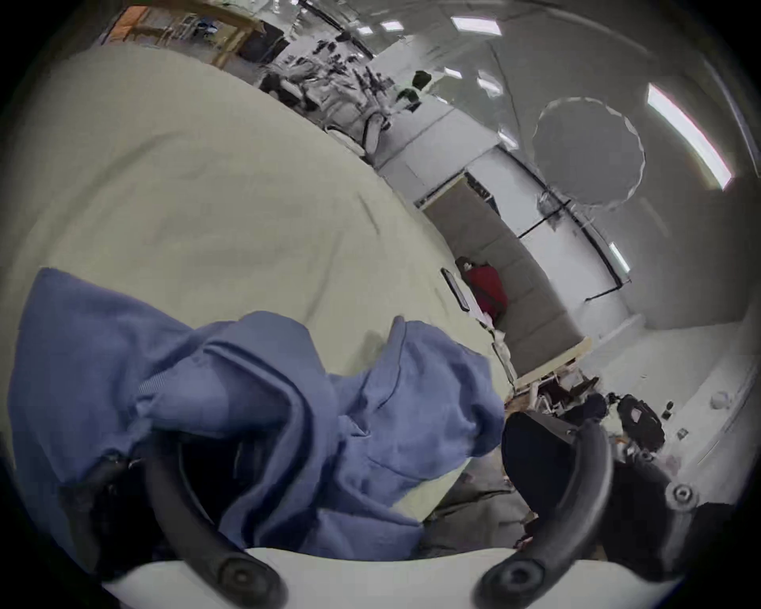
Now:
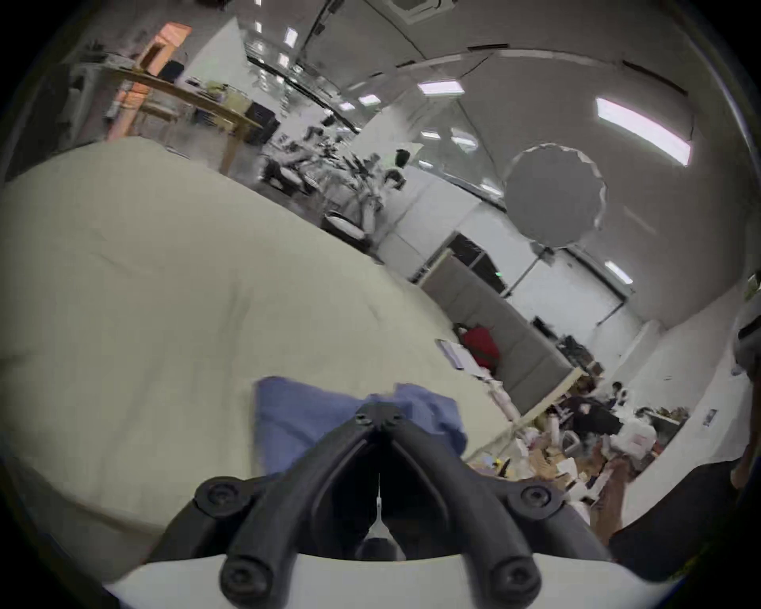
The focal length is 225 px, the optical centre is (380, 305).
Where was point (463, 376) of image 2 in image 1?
[469, 320]
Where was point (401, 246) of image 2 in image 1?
[404, 171]
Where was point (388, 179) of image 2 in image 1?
[402, 97]
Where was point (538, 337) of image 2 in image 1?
[553, 291]
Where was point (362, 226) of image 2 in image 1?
[364, 144]
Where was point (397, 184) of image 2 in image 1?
[411, 105]
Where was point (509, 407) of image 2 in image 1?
[509, 365]
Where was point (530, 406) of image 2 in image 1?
[530, 369]
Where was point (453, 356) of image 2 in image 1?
[458, 293]
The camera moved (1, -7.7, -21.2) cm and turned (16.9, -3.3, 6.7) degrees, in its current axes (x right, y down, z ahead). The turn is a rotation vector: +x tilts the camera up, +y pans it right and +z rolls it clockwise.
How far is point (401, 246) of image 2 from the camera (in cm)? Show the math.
In image 1: (404, 171)
Lens distortion: too large to triangulate
Depth by eye: about 350.7 cm
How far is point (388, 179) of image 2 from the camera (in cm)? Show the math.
In image 1: (402, 97)
Lens distortion: too large to triangulate
Depth by eye: about 243.3 cm
